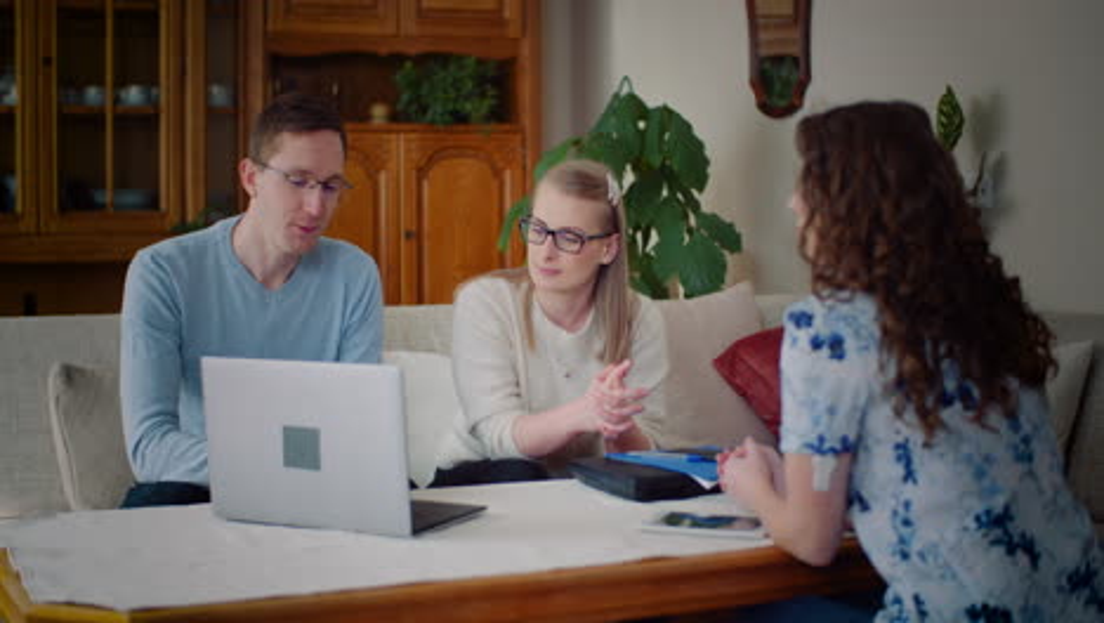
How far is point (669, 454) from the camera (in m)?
1.773
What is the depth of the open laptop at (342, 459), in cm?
141.7
